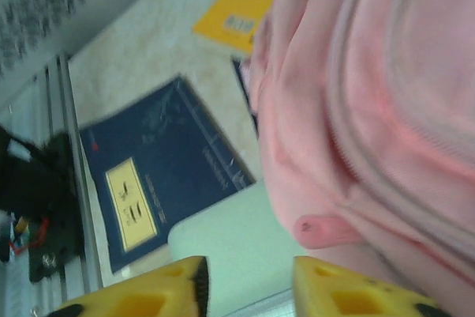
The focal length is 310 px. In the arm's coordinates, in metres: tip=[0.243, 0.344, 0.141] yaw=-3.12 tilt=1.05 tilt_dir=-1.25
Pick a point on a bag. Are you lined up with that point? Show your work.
Bag: at (390, 81)
Going straight down, the gripper lands at: (343, 303)
Offset right in the image ≈ 0.055 m
Offset up in the image ≈ 0.078 m
Image right, in the arm's axes = (cos(yaw), sin(yaw)) = (cos(-3.12), sin(-3.12)) = (-1.000, -0.022)
Image up, in the arm's axes = (-sin(yaw), cos(yaw)) = (0.022, -1.000)
Move = offset right × image right + offset up × image up = 0.055 × (-1.000, -0.022) + 0.078 × (0.022, -1.000) = (-0.053, -0.079) m
Goal = tip + move = (0.243, 0.344) + (-0.053, -0.079) = (0.190, 0.265) m
Length of the move = √((-0.053)² + (-0.079)²) = 0.095 m
Lined up (within 0.02 m)? 0.095 ≥ 0.02, so no
